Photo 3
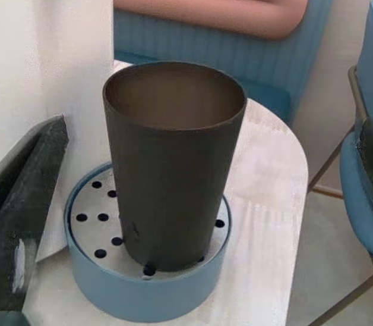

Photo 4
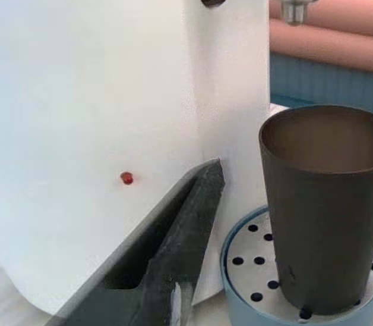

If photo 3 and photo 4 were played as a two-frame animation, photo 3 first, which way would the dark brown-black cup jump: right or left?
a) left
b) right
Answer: b
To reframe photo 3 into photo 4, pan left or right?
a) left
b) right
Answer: a
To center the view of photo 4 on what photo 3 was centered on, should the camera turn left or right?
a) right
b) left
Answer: a
